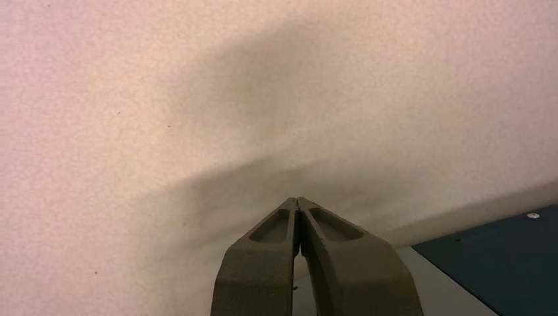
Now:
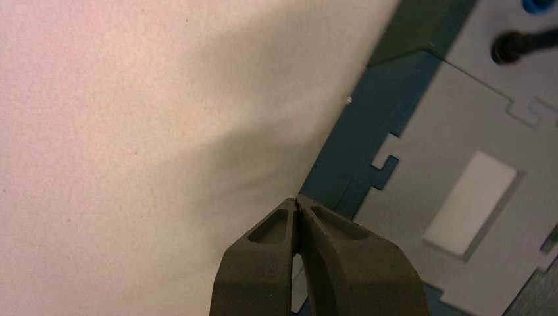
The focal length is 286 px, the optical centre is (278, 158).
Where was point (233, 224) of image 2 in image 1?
out of view
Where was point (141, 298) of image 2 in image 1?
out of view
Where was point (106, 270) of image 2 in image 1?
out of view
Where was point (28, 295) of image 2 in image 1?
out of view
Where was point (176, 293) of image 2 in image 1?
out of view
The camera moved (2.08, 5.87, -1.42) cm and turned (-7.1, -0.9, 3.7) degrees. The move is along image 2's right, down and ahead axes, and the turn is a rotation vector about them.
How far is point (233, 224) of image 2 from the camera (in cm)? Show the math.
Match in image 1: out of view, so can't triangulate
Estimated depth ≈ 19.6 cm
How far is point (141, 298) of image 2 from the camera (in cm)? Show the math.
Match in image 1: out of view, so can't triangulate
Estimated depth ≈ 20.4 cm
